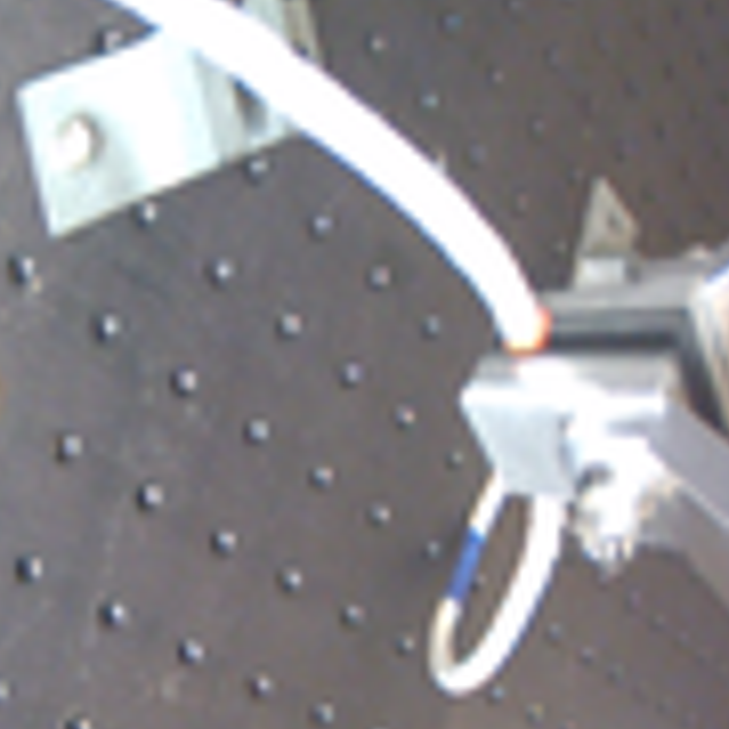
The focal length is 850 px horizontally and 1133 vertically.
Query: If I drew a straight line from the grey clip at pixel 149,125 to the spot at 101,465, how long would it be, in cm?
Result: 7 cm
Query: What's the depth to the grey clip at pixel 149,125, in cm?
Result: 21 cm
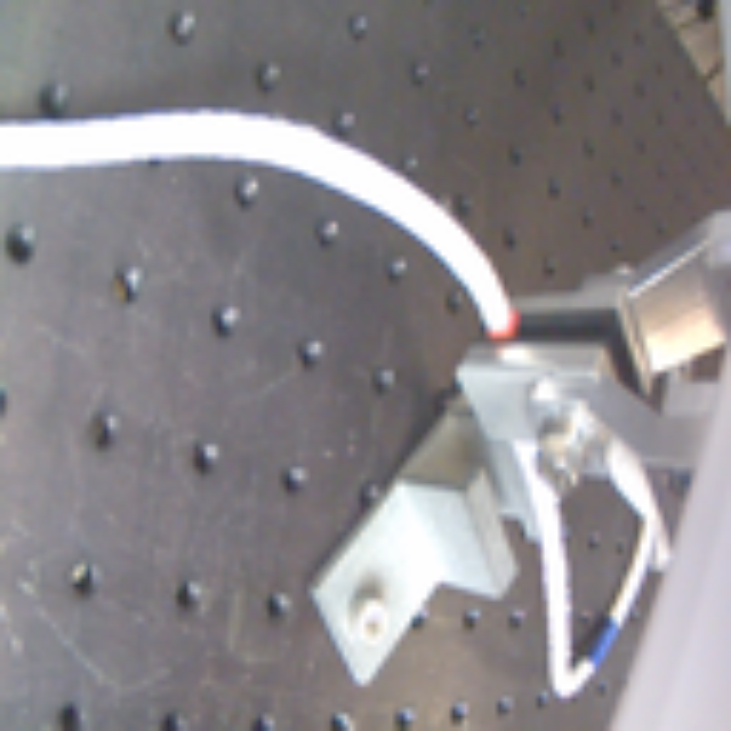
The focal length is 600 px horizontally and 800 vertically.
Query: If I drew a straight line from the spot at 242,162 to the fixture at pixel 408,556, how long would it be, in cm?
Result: 9 cm
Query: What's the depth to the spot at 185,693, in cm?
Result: 13 cm
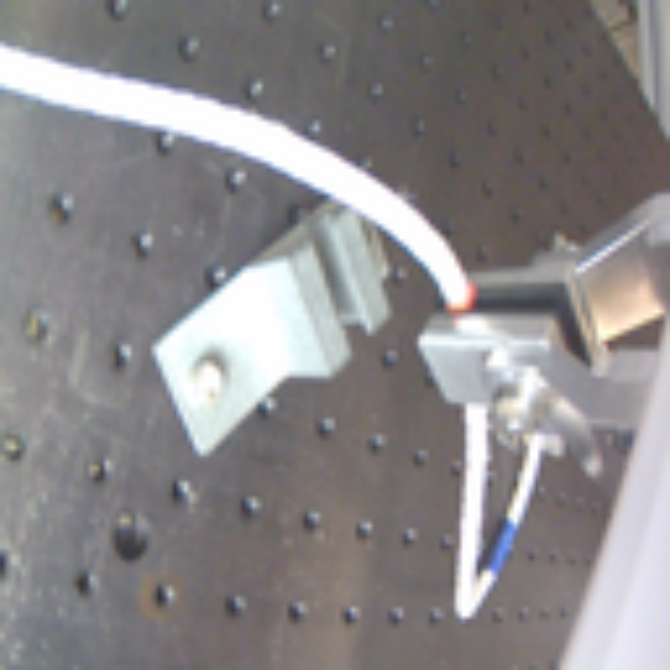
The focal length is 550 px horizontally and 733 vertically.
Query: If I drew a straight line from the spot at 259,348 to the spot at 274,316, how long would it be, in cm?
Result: 1 cm
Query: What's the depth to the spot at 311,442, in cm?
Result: 19 cm
